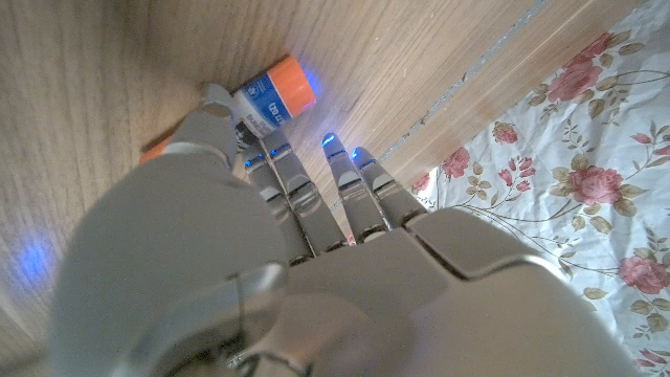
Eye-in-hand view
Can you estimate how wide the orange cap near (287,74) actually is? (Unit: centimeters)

1.7cm

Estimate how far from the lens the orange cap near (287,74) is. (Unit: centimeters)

12.6cm

